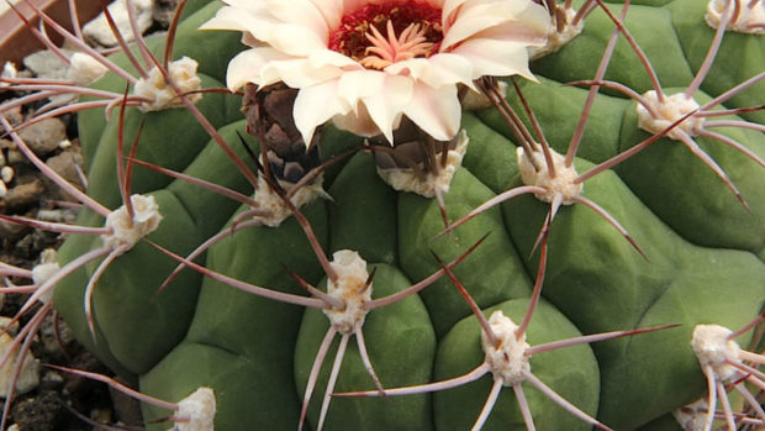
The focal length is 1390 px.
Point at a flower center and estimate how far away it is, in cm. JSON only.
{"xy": [389, 33], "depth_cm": 19.7}
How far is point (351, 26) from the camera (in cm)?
21.0
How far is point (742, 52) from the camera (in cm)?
23.4
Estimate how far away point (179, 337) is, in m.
0.23
